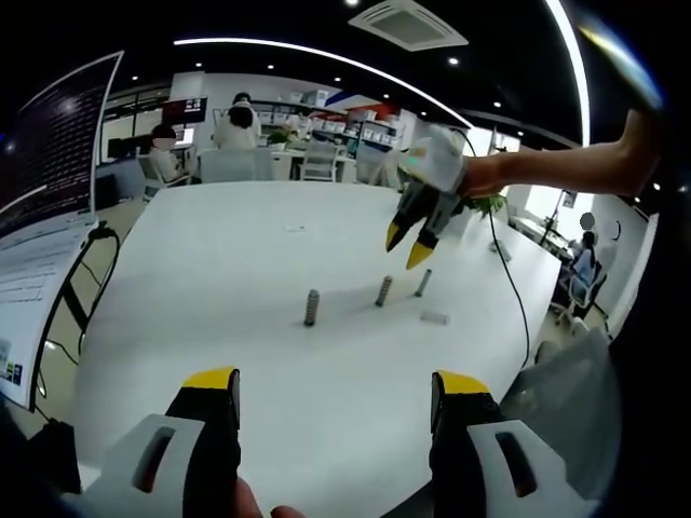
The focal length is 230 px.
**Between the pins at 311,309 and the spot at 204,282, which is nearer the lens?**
the pins at 311,309

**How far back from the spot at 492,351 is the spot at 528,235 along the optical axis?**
219.9 centimetres

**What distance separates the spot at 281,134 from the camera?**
312.4 centimetres

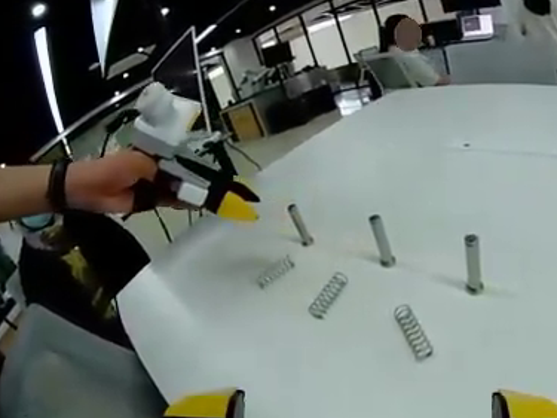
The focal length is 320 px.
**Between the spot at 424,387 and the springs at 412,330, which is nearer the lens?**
the spot at 424,387

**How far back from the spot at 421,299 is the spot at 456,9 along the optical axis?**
224.4 centimetres

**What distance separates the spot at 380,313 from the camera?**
26.2 centimetres

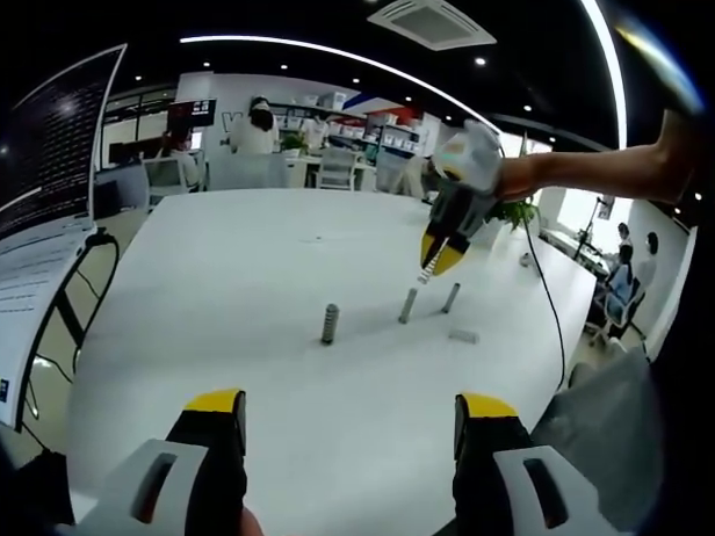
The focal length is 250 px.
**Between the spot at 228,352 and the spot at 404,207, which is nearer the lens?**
the spot at 228,352

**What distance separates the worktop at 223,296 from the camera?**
34.2 centimetres

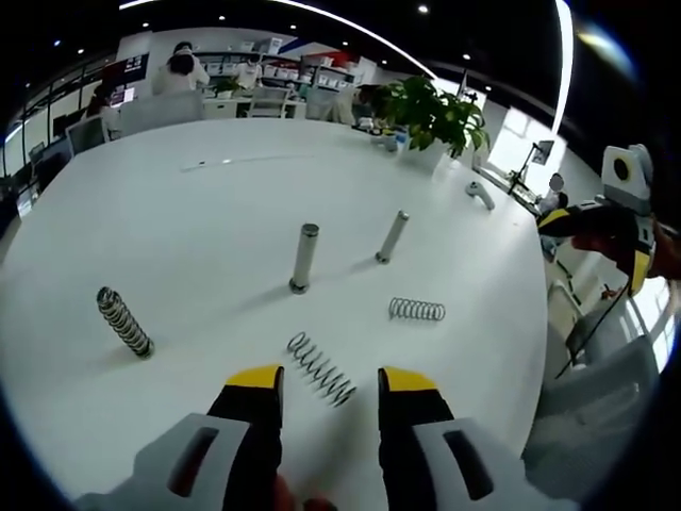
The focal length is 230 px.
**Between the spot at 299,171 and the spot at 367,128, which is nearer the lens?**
the spot at 299,171

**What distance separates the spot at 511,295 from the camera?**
26.1 centimetres

